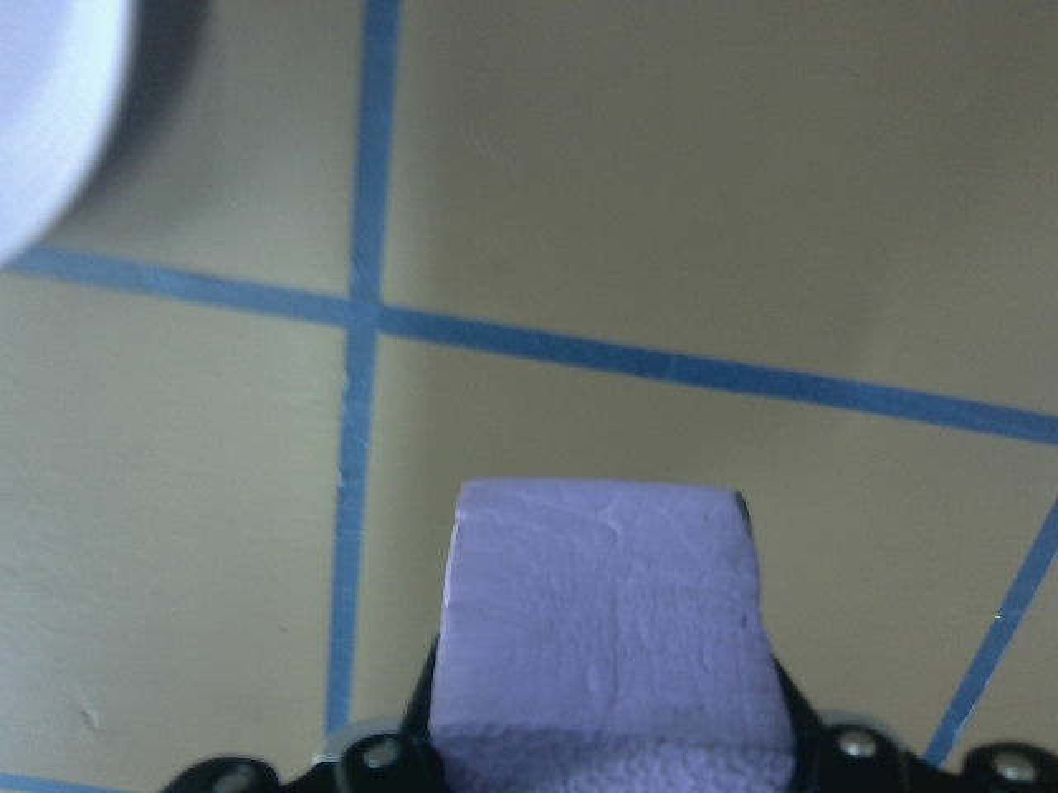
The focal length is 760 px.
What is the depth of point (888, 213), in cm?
21.8
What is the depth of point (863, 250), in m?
0.223
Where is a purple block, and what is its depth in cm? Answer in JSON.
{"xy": [604, 653], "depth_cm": 12.0}
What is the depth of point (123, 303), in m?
0.238
